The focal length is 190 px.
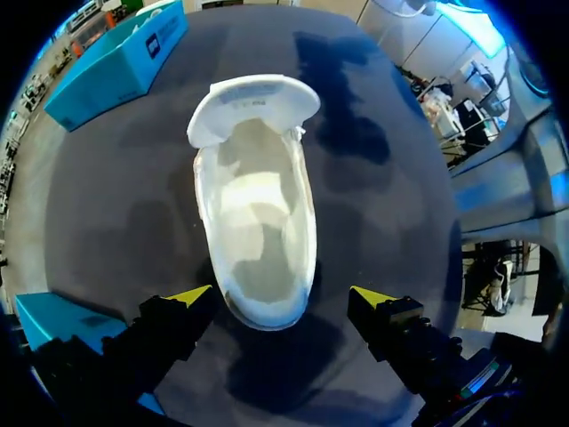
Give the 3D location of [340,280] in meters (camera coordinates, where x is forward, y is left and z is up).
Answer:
(0.225, -0.075, -0.081)

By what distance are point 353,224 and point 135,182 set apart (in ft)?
1.047

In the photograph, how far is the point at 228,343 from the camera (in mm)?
193

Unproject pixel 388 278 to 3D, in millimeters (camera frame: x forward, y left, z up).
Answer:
(234, -155, -89)

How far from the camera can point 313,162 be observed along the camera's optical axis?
0.817ft

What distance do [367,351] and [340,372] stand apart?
51mm

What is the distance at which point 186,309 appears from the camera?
69 millimetres

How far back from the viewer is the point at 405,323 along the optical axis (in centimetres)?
5.4

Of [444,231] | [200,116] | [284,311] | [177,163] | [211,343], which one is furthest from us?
[444,231]

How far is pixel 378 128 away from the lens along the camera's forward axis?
281 millimetres

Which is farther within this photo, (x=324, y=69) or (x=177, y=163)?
(x=324, y=69)

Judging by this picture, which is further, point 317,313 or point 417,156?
point 417,156

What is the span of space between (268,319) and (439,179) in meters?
0.408

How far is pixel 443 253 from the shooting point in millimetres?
256

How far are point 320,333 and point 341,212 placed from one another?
164 mm

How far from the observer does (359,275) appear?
0.229 meters

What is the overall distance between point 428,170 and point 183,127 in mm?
449

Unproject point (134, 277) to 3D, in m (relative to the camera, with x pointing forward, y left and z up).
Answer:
(0.189, 0.204, -0.083)

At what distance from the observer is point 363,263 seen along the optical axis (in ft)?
0.763

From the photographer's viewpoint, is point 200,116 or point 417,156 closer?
point 200,116

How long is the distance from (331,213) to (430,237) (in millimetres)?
204

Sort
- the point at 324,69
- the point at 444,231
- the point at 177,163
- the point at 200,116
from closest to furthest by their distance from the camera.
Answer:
the point at 200,116 → the point at 177,163 → the point at 444,231 → the point at 324,69

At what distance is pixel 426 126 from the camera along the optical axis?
0.312 m
